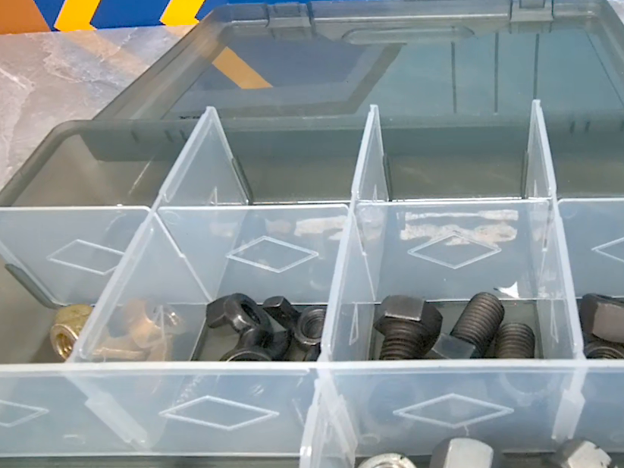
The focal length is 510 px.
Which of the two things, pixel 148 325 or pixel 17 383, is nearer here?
pixel 17 383

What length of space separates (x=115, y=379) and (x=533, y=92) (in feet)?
0.889

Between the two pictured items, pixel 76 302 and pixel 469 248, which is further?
pixel 76 302

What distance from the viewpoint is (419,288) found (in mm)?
212

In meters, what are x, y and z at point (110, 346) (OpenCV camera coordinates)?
(-0.059, 0.033, 0.183)

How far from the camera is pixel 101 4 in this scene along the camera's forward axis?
1.538 ft

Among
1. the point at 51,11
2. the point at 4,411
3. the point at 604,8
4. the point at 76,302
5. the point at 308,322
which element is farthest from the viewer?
the point at 51,11

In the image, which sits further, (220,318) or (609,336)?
(220,318)

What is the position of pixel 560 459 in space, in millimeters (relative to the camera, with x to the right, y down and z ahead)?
(77, 67, 144)

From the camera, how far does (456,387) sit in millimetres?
139

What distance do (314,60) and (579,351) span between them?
0.302 m

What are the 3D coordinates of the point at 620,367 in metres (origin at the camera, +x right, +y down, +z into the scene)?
(0.082, 0.034, 0.119)

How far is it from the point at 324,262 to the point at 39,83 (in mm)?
308

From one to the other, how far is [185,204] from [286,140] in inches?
2.18

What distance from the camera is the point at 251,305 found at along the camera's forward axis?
227mm

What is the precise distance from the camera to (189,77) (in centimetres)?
39.3

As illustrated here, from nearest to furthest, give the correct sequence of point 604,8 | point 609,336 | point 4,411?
point 609,336 < point 4,411 < point 604,8

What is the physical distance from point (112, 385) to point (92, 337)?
17mm

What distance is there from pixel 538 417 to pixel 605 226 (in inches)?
2.84

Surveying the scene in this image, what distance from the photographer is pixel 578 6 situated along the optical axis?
0.356 meters

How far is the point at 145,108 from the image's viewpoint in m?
0.370

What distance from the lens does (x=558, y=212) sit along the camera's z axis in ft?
0.535

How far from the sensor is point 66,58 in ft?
1.482
